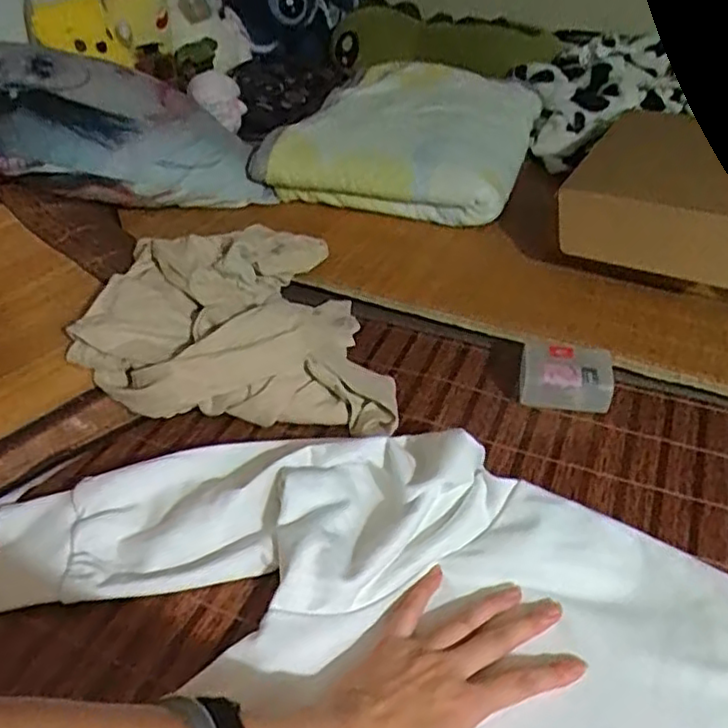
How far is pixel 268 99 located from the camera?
116.2cm

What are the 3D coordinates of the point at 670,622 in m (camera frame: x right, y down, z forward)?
(0.216, 0.182, 0.476)

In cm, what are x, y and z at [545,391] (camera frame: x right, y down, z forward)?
(17.1, 2.6, 63.7)

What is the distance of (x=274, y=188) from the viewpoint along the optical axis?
0.879 metres

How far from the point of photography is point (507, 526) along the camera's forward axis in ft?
1.736

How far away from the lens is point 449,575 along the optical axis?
0.511m

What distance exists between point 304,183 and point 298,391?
34.8cm

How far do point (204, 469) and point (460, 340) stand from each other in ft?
0.969

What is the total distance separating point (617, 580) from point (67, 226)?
2.257 feet

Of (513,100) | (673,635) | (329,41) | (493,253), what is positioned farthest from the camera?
(329,41)

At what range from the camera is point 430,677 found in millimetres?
435

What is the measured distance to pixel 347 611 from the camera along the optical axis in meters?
0.485

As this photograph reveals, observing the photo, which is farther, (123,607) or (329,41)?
(329,41)

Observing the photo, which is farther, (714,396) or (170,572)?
(714,396)

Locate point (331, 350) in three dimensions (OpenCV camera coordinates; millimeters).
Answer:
(-31, -13, 653)

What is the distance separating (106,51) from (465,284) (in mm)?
720

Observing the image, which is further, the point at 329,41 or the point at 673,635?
the point at 329,41

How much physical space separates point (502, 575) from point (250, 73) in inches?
39.62

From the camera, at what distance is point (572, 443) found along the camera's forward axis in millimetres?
616

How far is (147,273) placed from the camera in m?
0.695

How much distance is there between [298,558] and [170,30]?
3.019 feet

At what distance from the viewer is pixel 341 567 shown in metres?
0.500

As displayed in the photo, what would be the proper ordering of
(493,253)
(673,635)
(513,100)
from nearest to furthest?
1. (673,635)
2. (493,253)
3. (513,100)
